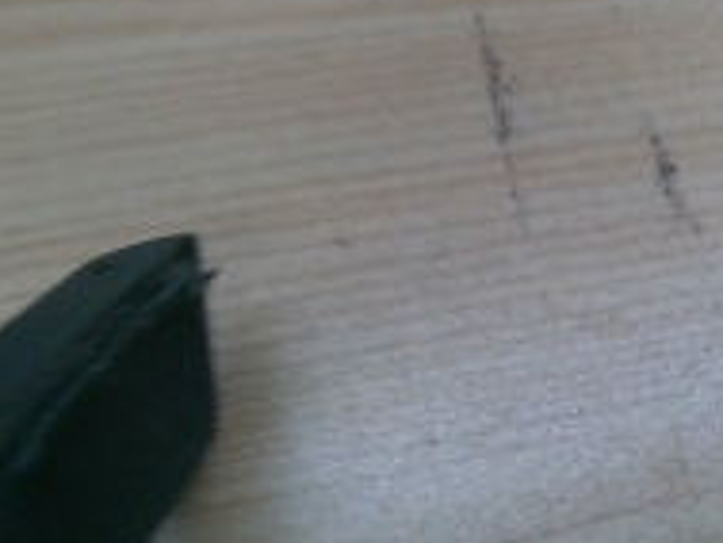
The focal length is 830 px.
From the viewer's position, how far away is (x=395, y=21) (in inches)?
4.97

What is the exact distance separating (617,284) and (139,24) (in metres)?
0.082

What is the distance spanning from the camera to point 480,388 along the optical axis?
10.2 cm

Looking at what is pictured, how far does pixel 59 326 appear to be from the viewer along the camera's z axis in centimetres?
7.4

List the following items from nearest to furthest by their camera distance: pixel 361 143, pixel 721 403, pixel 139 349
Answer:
pixel 139 349
pixel 721 403
pixel 361 143

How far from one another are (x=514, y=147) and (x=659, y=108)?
22 millimetres

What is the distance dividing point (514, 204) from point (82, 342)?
6.0 centimetres

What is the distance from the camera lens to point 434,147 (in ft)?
0.382

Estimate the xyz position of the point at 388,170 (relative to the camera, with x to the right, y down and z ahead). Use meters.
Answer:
(0.004, -0.014, 0.116)

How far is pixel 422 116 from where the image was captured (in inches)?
4.68

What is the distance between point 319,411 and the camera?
10.4 cm

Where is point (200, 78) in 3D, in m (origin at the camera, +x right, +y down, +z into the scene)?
(-0.023, -0.029, 0.127)

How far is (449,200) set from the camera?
0.113 metres

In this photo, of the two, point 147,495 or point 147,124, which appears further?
point 147,124

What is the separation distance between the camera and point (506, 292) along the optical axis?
0.349 feet

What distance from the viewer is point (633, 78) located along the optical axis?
117 millimetres

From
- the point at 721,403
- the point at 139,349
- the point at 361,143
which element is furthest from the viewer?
the point at 361,143

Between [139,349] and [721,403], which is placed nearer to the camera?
[139,349]

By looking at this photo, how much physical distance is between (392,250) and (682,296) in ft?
0.126

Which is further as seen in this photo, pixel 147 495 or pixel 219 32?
pixel 219 32

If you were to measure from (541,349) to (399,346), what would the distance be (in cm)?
1.8

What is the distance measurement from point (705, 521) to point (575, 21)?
0.243 ft

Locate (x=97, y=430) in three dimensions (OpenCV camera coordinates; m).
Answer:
(-0.020, 0.012, 0.071)
